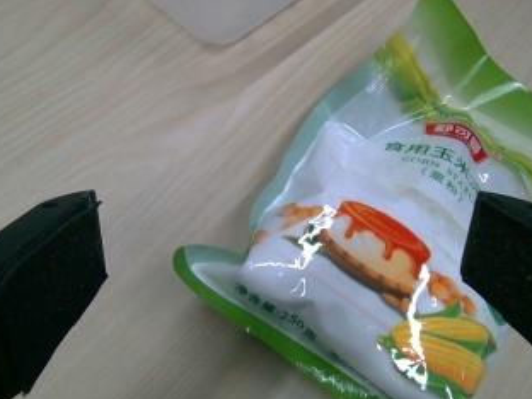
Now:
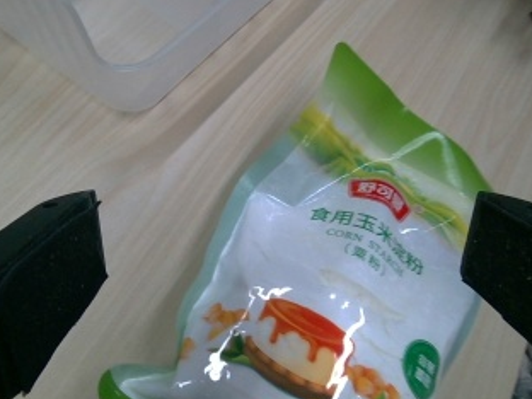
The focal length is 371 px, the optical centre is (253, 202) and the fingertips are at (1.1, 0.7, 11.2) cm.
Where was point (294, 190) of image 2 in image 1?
[369, 123]
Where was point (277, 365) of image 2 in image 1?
[351, 258]
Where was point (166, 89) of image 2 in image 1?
[249, 27]
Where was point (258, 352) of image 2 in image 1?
[332, 243]
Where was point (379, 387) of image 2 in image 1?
[454, 296]
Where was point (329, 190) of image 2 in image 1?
[404, 128]
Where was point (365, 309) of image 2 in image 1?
[442, 225]
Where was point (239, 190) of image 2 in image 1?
[316, 113]
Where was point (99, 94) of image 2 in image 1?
[188, 25]
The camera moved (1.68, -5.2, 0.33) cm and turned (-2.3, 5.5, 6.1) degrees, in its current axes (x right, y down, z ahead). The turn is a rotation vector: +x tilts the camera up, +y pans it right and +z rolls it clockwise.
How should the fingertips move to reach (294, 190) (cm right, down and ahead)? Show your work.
In image 1: (369, 123)
Lens distortion: small
Corrected for the turn = (369, 123) rotated by (2.3, -5.5, -6.1) degrees = (322, 99)
Parallax in y = 99 - 190 = -91 px
Pixels from centre = 99 - 202 = -103 px
Depth = (focal length * move down - pixels from centre * move ahead) / parallax = (371 * (-5.2) - (-103) * 0.33) / (-91) = (-1929.2 - (-33.99)) / (-91) = -1895.21 / (-91) = 20.8 cm
Right of the camera = (x - centre x) * depth / focal length = (294 - 253) * 20.8 / 371 = 2.3 cm
Down from the camera = (y - centre y) * depth / focal length = (190 - 202) * 20.8 / 371 = -0.7 cm
From the fingertips = (right, down, depth) - fingertips = (2.3, -0.7, 20.8) - (1.1, 0.7, 11.2) = (1.2, -1.4, 9.6) cm
Between the fingers? no
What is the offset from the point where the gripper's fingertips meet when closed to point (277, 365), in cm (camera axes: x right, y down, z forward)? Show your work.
In image 1: (351, 258)
Lens distortion: small
Corrected for the turn = (351, 258) rotated by (2.3, -5.5, -6.1) degrees = (318, 233)
Parallax in y = 233 - 365 = -132 px
Pixels from centre = 233 - 202 = 31 px
Depth = (focal length * move down - pixels from centre * move ahead) / parallax = (371 * (-5.2) - 31 * 0.33) / (-132) = (-1929.2 - 10.23) / (-132) = -1939.43 / (-132) = 14.7 cm
Right of the camera = (x - centre x) * depth / focal length = (277 - 253) * 14.7 / 371 = 1.0 cm
Down from the camera = (y - centre y) * depth / focal length = (365 - 202) * 14.7 / 371 = 6.5 cm
From the fingertips = (right, down, depth) - fingertips = (1.0, 6.5, 14.7) - (1.1, 0.7, 11.2) = (-0.1, 5.8, 3.5) cm
Between the fingers? no
